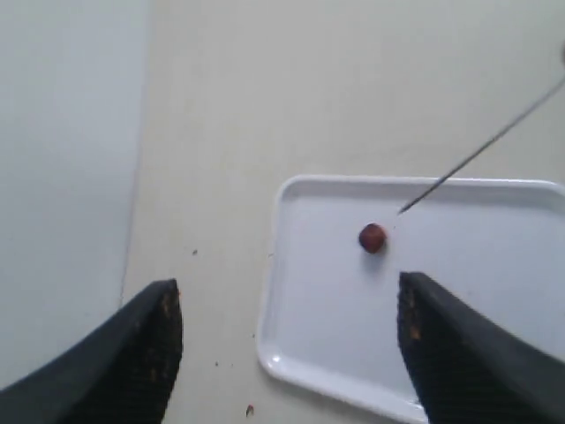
Q: How far is the thin metal skewer seen at <560, 84> from me, looking through this camera?
A: about 345mm
Q: is the thin metal skewer seen at <560, 84> on the gripper's right side
A: yes
Q: Distance of the tray seen at <487, 238> from the gripper fingertips?
A: about 280mm
Q: Identify whether the end effector should move up or down in the wrist image to point at the thin metal skewer seen at <560, 84>.
A: up
